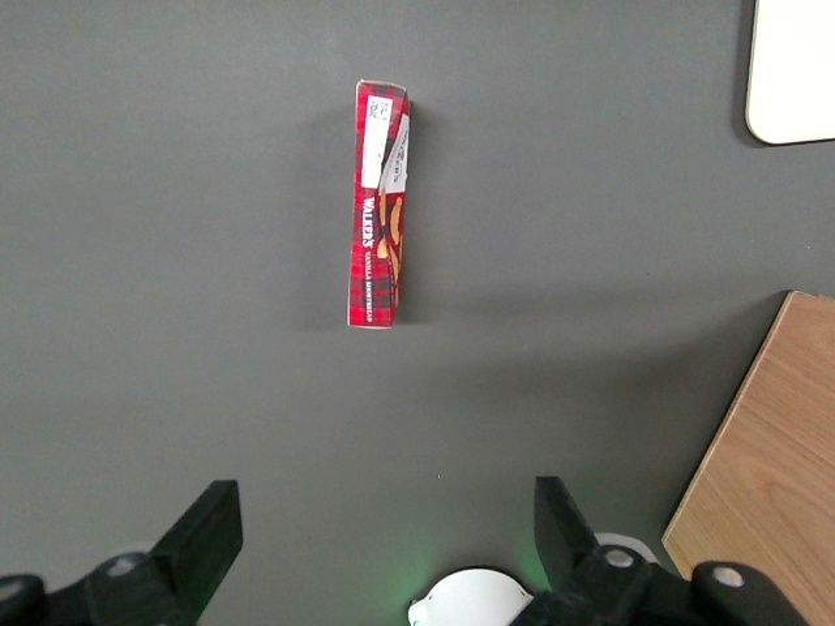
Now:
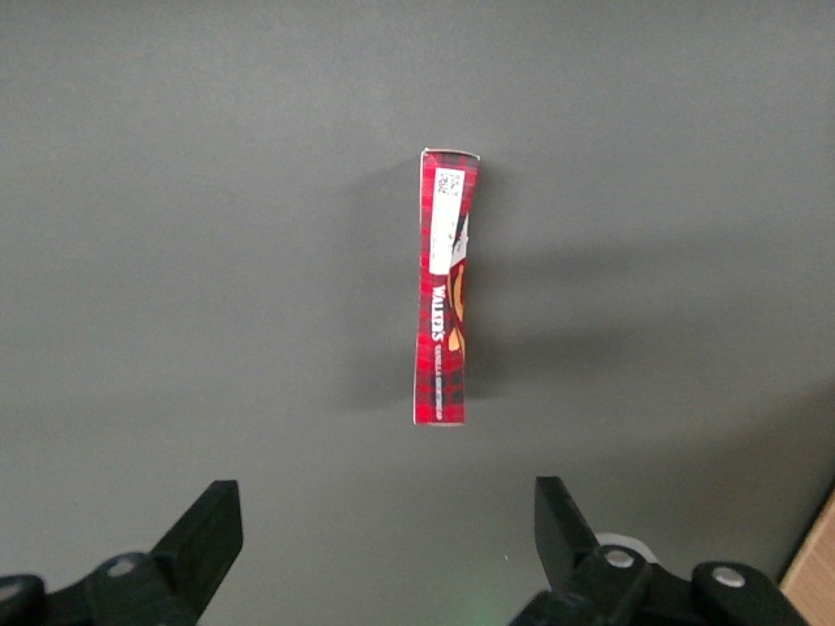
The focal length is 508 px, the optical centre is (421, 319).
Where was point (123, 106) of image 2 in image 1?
[105, 40]
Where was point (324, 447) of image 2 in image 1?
[275, 365]
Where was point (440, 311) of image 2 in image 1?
[369, 220]
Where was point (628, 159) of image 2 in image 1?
[545, 110]
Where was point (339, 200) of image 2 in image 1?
[295, 135]
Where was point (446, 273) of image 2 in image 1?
[375, 187]
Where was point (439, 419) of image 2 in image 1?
[369, 321]
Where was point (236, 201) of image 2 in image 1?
[204, 132]
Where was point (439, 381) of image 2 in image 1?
[369, 285]
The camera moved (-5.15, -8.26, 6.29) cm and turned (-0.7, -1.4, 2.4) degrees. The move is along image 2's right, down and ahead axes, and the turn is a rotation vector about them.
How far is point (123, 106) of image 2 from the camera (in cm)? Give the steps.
In image 1: (105, 40)
Lens distortion: small
Corrected for the turn = (105, 40) rotated by (0.7, 1.4, -2.4) degrees = (109, 49)
Disparity in y = 49 − 106 = -57 px
Pixels from centre = 49 − 319 = -270 px
Depth = (focal length × move down − pixels from centre × move ahead) / disparity = (508 × (-8.26) − (-270) × 6.29) / (-57) = (-4196.08 − (-1698.3)) / (-57) = -2497.78 / (-57) = 43.8 cm
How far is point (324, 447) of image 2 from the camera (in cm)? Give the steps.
In image 1: (275, 365)
Lens distortion: small
Corrected for the turn = (275, 365) rotated by (0.7, 1.4, -2.4) degrees = (290, 364)
Disparity in y = 364 − 447 = -83 px
Pixels from centre = 364 − 319 = 45 px
Depth = (focal length × move down − pixels from centre × move ahead) / disparity = (508 × (-8.26) − 45 × 6.29) / (-83) = (-4196.08 − 283.05) / (-83) = -4479.13 / (-83) = 54.0 cm
